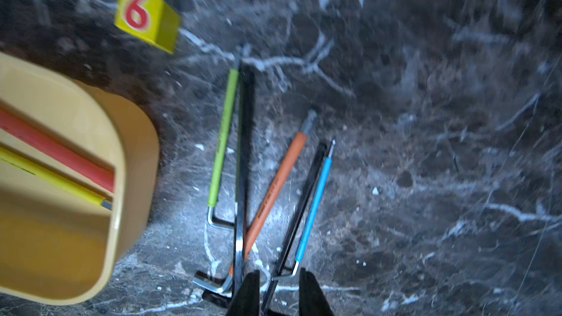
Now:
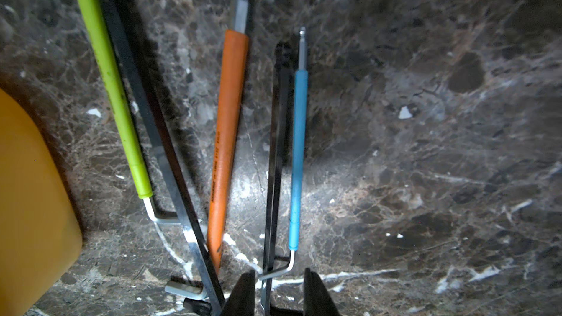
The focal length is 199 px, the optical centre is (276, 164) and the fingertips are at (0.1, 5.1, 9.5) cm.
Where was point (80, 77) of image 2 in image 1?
[202, 126]
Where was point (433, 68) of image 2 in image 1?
[390, 172]
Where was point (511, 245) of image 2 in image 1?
[424, 280]
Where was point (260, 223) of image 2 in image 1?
[279, 239]
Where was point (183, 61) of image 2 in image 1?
[267, 136]
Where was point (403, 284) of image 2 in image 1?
[362, 300]
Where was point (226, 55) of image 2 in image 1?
[295, 143]
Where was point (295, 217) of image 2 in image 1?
[305, 239]
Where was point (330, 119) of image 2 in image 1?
[337, 185]
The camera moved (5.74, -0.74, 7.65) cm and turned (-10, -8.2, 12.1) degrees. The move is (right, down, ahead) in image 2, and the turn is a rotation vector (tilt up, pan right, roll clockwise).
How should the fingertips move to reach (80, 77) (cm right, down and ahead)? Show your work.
In image 1: (202, 126)
Lens distortion: small
Without the rotation = (202, 126) rotated by (10, 8.2, -12.1) degrees = (221, 105)
Shift in x = 221 - 80 = 141 px
Pixels from centre = 221 - 276 = -55 px
Depth = (focal length * move right - pixels from centre * move ahead) / shift = (199 * 5.74 - (-55) * 7.65) / 141 = (1142.26 - (-420.75)) / 141 = 1563.01 / 141 = 11.1 cm
Right of the camera ≈ -11.0 cm
Down from the camera ≈ -4.6 cm
From the fingertips = (right, down, depth) - fingertips = (-11.0, -4.6, 11.1) - (0.1, 5.1, 9.5) = (-11.1, -9.7, 1.6) cm
Between the fingers? no
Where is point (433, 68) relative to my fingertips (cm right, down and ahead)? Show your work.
In image 1: (390, 172)
Lens distortion: small, but non-square pixels can throw off triangulation
Estimated depth ≈ 9.5 cm
Right of the camera ≈ 7.5 cm
Down from the camera ≈ -4.3 cm
From the fingertips = (right, down, depth) - fingertips = (7.5, -4.3, 9.5) - (0.1, 5.1, 9.5) = (7.4, -9.4, 0.0) cm
Between the fingers? no
